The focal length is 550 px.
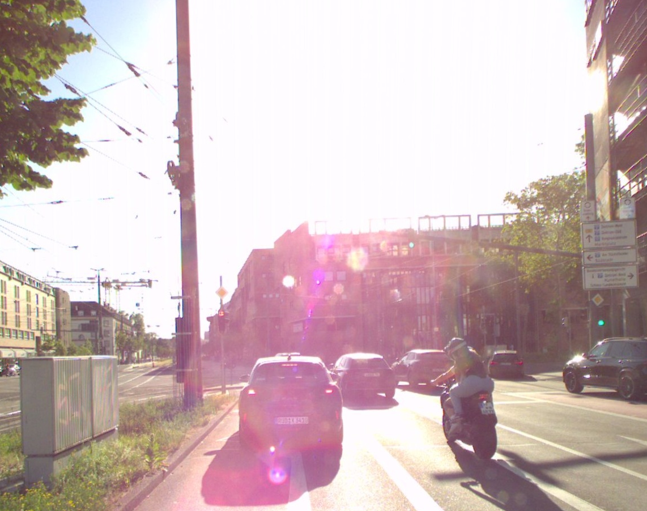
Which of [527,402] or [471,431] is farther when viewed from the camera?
[527,402]

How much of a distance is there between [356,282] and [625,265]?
181ft

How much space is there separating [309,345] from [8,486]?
71.9m

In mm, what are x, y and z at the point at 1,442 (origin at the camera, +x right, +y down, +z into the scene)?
(-5847, 3320, 9239)

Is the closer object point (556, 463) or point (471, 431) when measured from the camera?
point (556, 463)

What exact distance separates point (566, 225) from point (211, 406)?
126ft

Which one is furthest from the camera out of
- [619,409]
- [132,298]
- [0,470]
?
[132,298]

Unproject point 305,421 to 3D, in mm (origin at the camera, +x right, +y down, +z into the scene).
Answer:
(-296, 2550, 8203)

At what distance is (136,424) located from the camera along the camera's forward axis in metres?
9.62

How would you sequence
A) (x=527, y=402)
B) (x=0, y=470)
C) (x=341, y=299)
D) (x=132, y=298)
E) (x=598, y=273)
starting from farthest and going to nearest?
(x=341, y=299) > (x=132, y=298) > (x=598, y=273) > (x=527, y=402) > (x=0, y=470)

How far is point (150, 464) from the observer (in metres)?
6.43

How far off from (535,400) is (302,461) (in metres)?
10.5

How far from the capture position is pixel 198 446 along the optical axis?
8.40 meters

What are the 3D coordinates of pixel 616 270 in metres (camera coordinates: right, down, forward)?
(12.40, 0.81, 24.33)

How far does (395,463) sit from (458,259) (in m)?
74.5

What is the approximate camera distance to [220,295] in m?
21.3

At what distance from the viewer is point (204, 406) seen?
12.9 meters

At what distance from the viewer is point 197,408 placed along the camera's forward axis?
38.2 feet

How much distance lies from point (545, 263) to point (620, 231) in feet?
70.1

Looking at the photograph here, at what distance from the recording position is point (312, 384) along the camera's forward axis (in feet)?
27.6

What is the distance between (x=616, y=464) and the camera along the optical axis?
694cm

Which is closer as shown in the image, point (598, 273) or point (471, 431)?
point (471, 431)

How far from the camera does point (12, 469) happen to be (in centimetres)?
627
